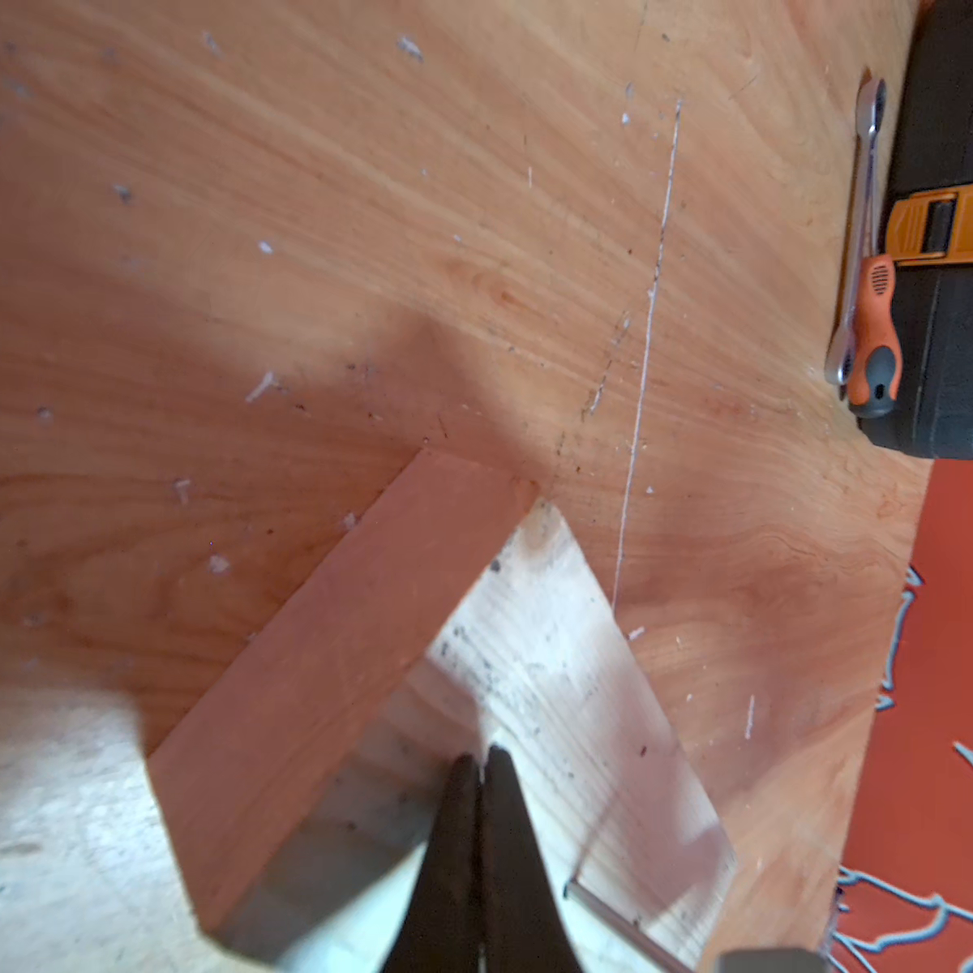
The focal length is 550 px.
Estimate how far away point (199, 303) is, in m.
0.09
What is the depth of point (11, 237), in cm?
7.3
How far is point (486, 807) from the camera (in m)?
0.08
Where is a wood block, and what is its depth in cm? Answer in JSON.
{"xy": [444, 643], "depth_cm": 8.3}
